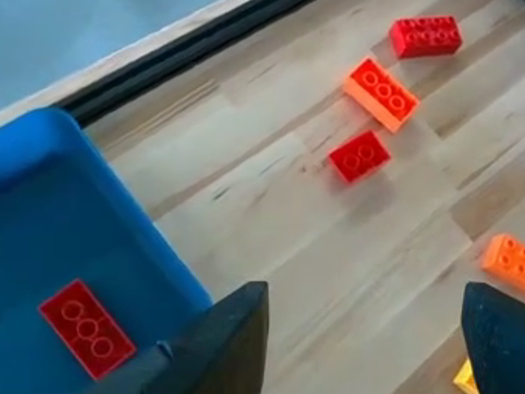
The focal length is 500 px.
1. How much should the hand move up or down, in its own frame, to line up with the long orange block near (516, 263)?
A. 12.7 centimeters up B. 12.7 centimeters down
B
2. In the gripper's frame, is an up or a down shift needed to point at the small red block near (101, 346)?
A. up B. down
B
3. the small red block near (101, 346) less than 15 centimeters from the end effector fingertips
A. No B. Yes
A
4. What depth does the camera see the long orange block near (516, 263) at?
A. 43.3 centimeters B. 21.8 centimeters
A
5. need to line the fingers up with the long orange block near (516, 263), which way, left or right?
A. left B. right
B
